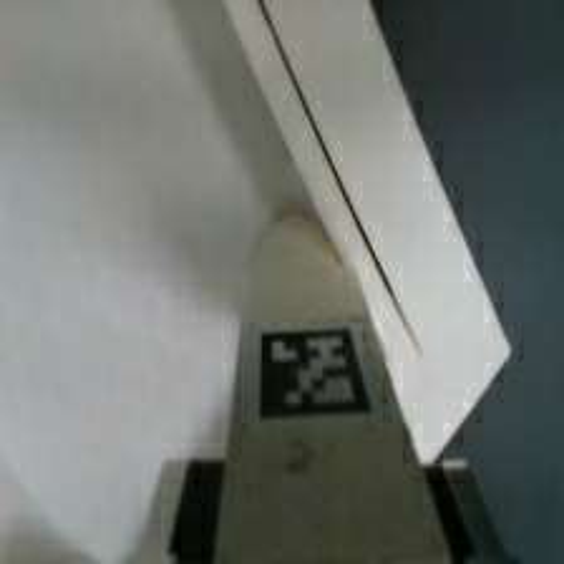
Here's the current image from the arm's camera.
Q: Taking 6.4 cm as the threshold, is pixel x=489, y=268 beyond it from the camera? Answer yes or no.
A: yes
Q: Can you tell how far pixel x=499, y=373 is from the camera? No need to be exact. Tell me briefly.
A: 15 cm or so.
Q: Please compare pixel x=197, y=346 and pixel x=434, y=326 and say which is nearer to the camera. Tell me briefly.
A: Looks like pixel x=434, y=326.
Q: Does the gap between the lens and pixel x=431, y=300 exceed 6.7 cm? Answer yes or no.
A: yes
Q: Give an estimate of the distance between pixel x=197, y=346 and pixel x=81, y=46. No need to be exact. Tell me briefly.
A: ~6 cm
